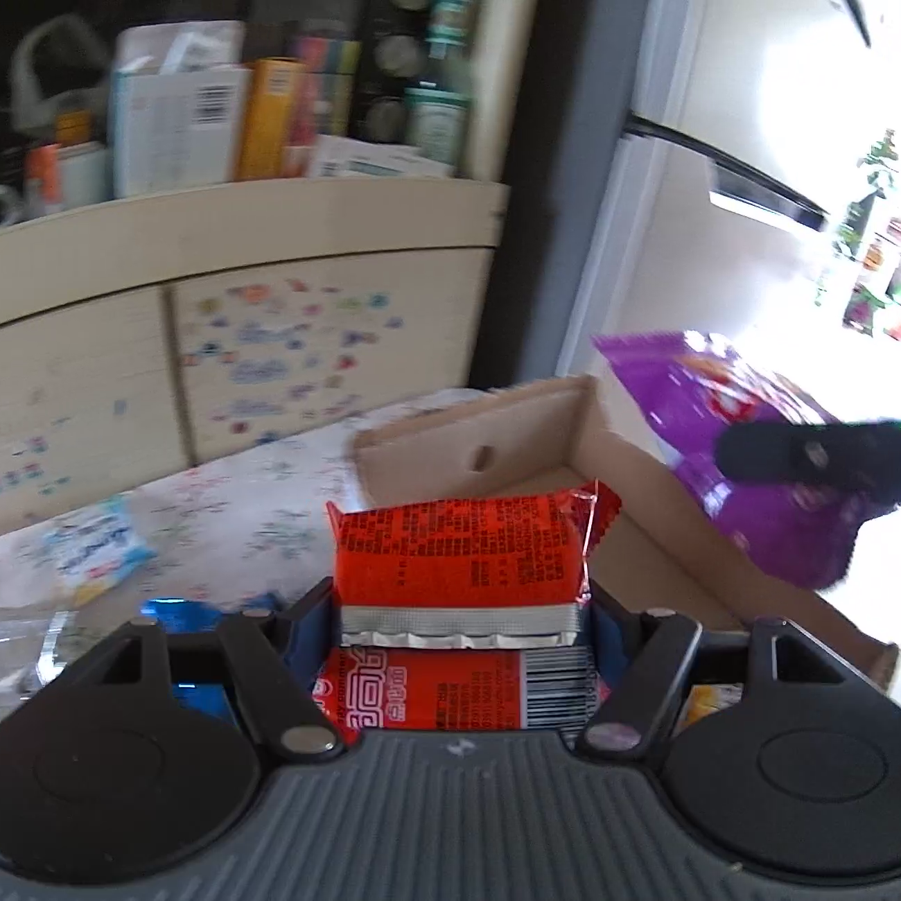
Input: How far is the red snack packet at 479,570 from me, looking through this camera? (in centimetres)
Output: Roughly 12.8 cm from the viewpoint.
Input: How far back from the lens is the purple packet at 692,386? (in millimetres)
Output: 144 mm from the camera.
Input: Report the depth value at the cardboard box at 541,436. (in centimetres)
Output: About 36.8 cm.
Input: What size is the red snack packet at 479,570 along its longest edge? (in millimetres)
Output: 65 mm end to end.
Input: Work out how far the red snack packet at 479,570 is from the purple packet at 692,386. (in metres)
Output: The distance is about 0.084 m.
